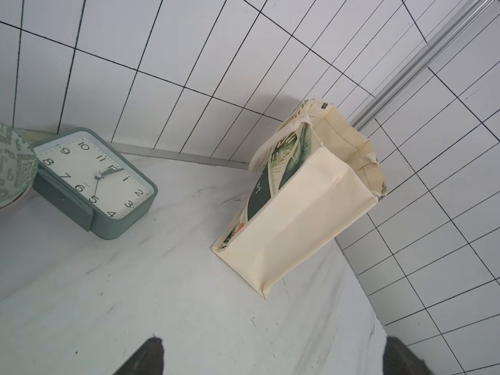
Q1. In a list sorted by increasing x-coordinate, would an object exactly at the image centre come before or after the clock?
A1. after

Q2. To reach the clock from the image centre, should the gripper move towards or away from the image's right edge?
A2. away from

